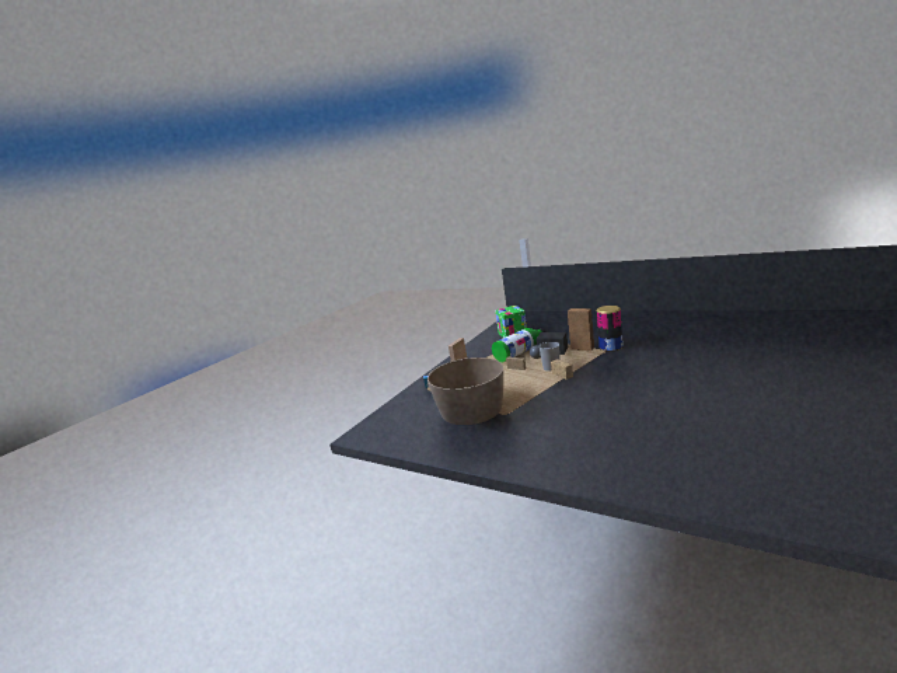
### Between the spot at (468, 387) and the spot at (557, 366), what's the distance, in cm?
~32 centimeters

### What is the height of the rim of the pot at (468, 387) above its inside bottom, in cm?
~10 centimeters

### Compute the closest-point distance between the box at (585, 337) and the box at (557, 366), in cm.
~16 centimeters

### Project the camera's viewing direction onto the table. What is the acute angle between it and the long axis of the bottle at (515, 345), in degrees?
~56 deg

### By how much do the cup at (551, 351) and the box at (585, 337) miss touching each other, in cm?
~11 centimeters

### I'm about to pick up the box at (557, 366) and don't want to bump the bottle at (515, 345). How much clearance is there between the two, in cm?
~16 centimeters

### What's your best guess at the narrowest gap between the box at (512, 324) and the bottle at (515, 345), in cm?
~8 centimeters

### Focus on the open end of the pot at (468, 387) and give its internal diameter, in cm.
~18 centimeters

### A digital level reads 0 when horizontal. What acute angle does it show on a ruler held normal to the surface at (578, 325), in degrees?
~0 deg

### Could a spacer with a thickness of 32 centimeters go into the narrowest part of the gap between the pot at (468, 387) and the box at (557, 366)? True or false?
false

